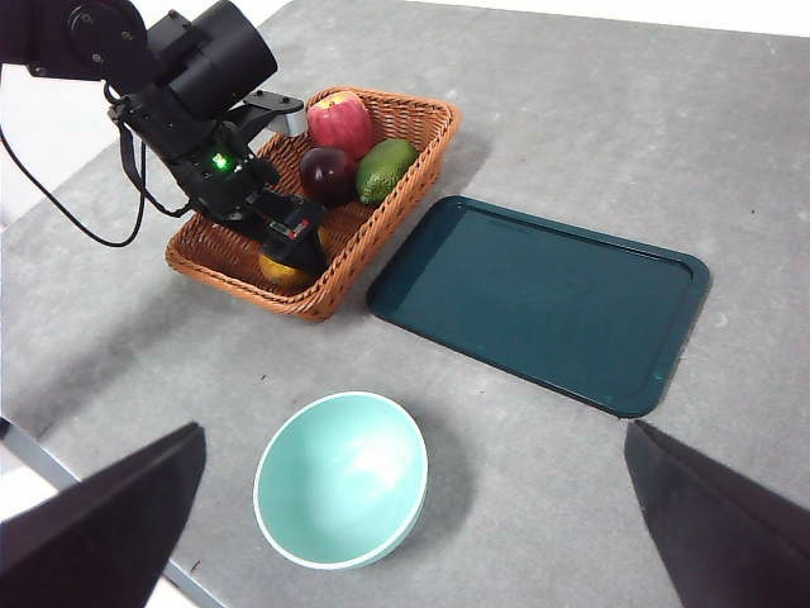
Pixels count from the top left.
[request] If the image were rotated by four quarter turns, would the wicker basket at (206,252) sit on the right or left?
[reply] left
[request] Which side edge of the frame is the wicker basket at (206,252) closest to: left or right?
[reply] left
